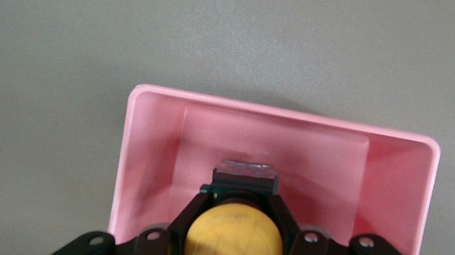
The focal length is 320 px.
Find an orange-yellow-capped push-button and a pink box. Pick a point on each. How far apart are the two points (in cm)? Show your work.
Orange-yellow-capped push-button: at (233, 251), depth ≈ 12.0 cm
Pink box: at (354, 178), depth ≈ 21.3 cm
Offset in the image plane ≈ 7.4 cm
Depth offset = 21.3 - 12.0 = 9.3 cm
Straight-line distance = √(offset in the image plane² + depth offset²) = √(7.4² + 9.3²) = 11.9 cm
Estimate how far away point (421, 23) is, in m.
0.210
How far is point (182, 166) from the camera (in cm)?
21.4
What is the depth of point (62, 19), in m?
0.214
